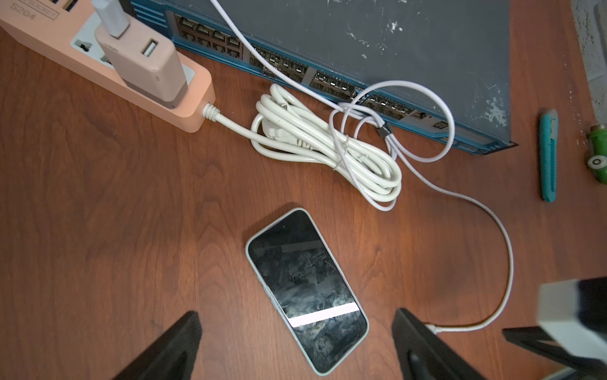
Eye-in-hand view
| wrist-cam vertical offset from the gripper's centerline to the power strip | Up 12 centimetres. |
| the phone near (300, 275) distance (gripper tips) | 12 centimetres. |
| fingertip plane to the power strip | 13 centimetres. |
